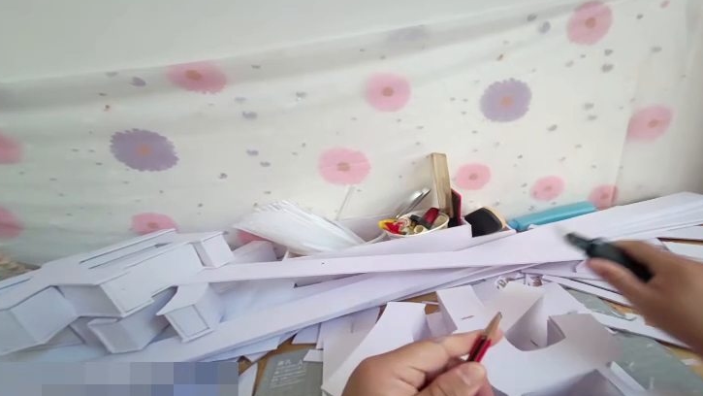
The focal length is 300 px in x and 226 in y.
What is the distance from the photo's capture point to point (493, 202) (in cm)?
58.9

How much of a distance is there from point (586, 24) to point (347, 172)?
20.17 inches

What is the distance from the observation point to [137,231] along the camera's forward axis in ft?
2.199

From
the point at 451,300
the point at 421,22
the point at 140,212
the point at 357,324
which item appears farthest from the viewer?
the point at 140,212

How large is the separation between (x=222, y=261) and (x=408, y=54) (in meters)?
0.524

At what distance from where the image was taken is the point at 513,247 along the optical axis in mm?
456

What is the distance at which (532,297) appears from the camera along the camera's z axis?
30.3 centimetres

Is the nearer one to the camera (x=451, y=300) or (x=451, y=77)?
(x=451, y=300)

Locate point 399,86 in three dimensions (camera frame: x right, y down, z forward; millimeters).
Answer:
(84, -245, 508)

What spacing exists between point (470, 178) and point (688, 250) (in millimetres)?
390

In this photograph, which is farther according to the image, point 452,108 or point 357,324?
point 452,108

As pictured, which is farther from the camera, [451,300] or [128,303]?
[128,303]

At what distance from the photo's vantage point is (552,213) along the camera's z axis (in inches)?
21.74

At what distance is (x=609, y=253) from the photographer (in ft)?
0.670

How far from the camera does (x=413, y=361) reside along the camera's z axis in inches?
6.06

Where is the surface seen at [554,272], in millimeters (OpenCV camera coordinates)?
(311, 153, 405)

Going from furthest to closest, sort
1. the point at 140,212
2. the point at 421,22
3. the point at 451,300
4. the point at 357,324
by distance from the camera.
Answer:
the point at 140,212 > the point at 421,22 > the point at 357,324 > the point at 451,300

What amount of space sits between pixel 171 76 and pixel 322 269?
0.427 meters

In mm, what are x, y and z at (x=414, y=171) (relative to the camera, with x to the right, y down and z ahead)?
(123, -67, 574)

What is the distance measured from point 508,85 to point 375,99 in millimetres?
232

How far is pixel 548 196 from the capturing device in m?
0.588

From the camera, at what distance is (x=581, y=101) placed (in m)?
0.488

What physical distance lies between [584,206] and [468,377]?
58.7 centimetres
